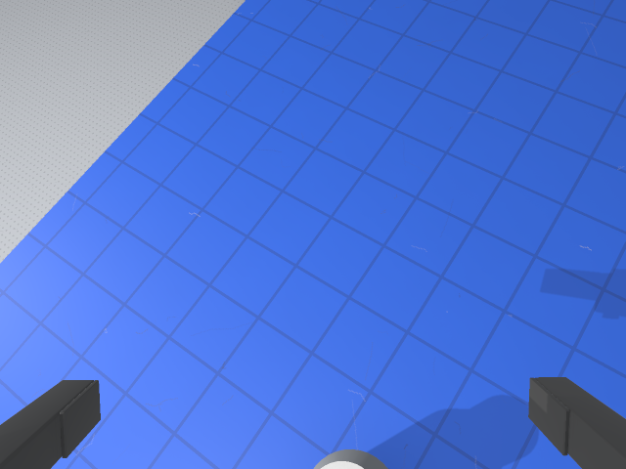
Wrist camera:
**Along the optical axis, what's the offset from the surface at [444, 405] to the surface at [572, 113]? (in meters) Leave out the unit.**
0.083

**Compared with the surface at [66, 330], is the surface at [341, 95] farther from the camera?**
Yes.

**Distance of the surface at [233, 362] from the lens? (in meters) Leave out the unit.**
0.373

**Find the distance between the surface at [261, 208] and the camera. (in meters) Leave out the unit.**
0.426

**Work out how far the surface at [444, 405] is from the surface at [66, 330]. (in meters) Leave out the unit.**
0.284

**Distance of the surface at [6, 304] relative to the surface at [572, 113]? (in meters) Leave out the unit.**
0.480

